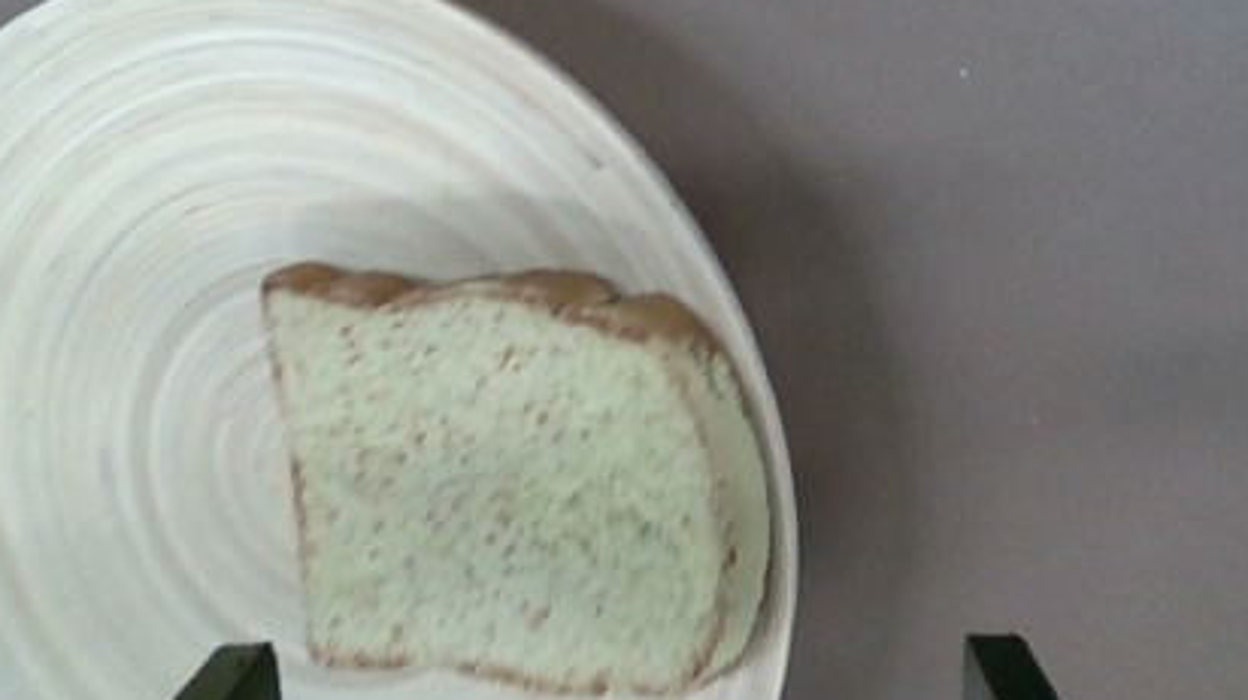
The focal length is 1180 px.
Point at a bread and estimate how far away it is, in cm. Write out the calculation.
Location: (528, 474)
Opposite edges: (509, 679), (520, 273)
Apparent size = sqrt((520 - 509)^2 + (679 - 273)^2) = 406 px
Real size: about 11.2 cm
Depth = focal length * real size / apparent size = 1180 * 11.2 / 406 = 32.6 cm
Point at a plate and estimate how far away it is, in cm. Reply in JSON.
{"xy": [49, 404], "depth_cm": 35.8}
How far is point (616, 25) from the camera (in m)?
0.32
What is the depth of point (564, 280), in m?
0.30
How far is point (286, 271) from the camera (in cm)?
32.7
